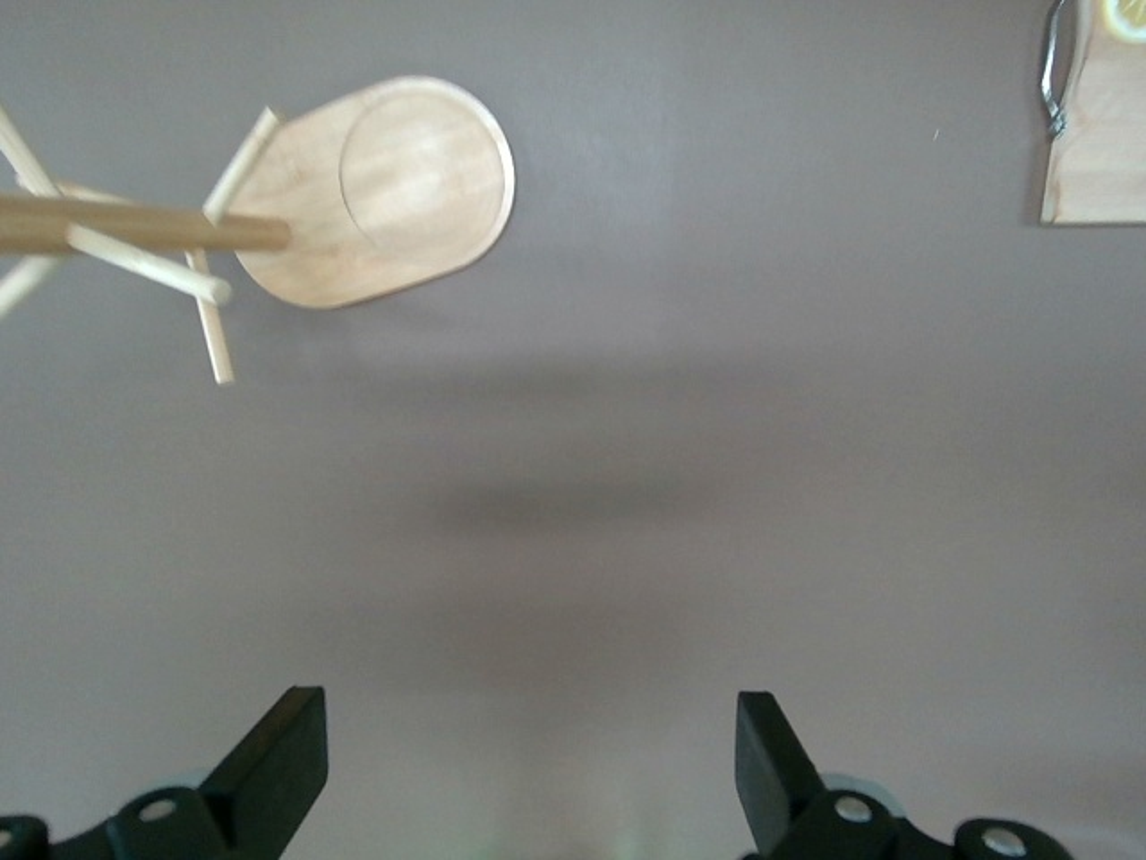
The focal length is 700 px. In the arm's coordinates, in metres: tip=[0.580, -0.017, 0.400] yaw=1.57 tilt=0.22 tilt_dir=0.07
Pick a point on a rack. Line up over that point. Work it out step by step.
Rack: pixel (366, 189)
Where the gripper would land: (556, 363)
Error right in the image ≈ -0.135 m
Error up in the image ≈ 0.133 m
Image right, in the arm's axes = (cos(yaw), sin(yaw)) = (cos(1.57), sin(1.57)) = (0.001, 1.000)
Image up, in the arm's axes = (-sin(yaw), cos(yaw)) = (-1.000, 0.001)
Move = error right × image right + error up × image up = -0.135 × (0.001, 1.000) + 0.133 × (-1.000, 0.001) = (-0.133, -0.135) m
Target = tip + move = (0.580, -0.017) + (-0.133, -0.135) = (0.447, -0.152) m
Distance to move = √((-0.133)² + (-0.135)²) = 0.190 m
Lined up to begin with (within 0.02 m)? 0.190 ≥ 0.02, so no
